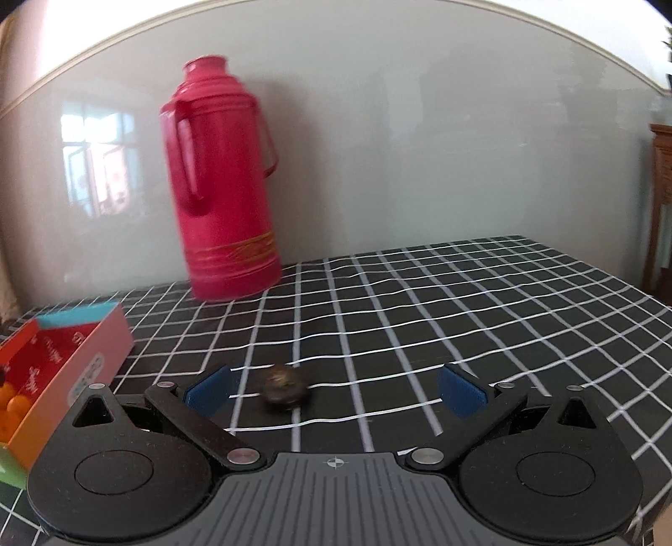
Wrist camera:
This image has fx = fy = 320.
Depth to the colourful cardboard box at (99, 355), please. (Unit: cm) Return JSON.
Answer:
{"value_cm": 23.5}
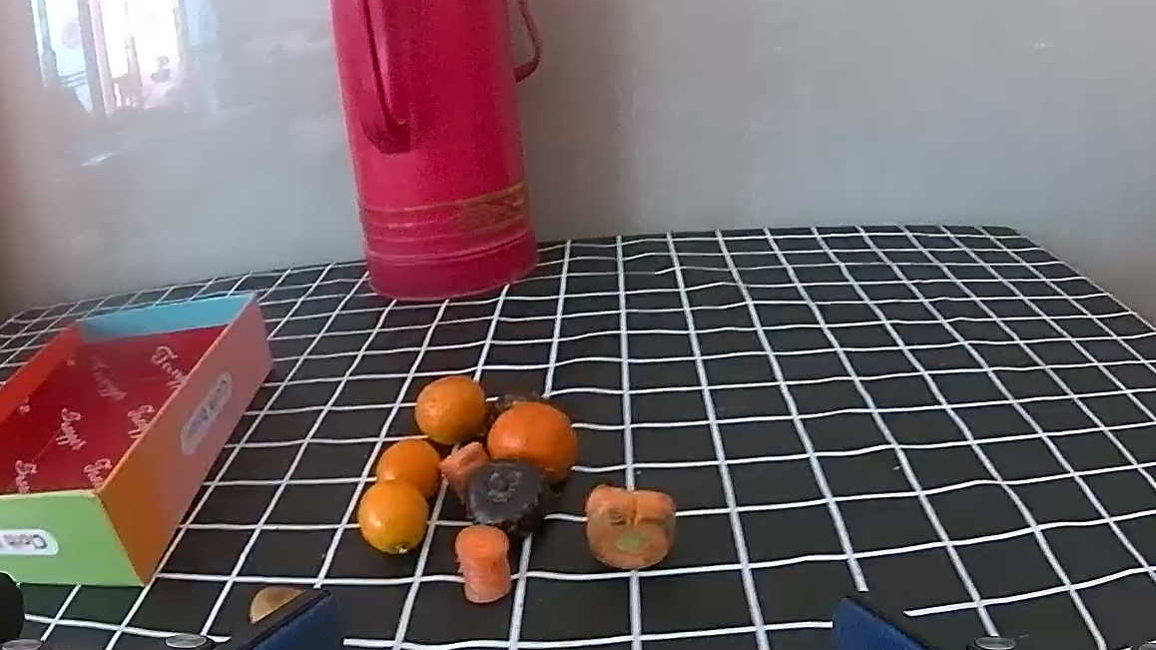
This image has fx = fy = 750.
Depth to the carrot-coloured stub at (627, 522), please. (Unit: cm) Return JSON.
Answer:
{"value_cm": 28.7}
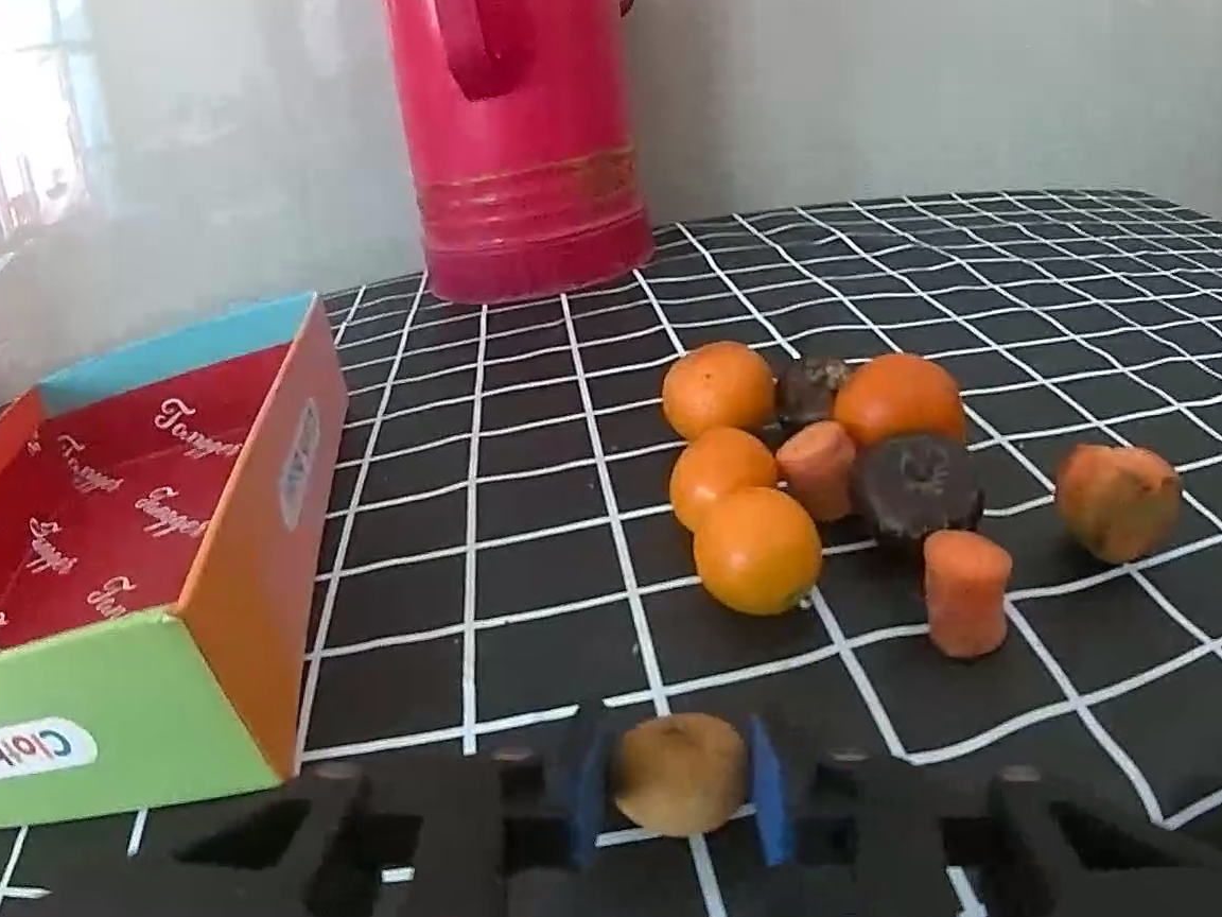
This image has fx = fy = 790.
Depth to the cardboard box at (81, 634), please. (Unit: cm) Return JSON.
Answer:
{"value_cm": 12.5}
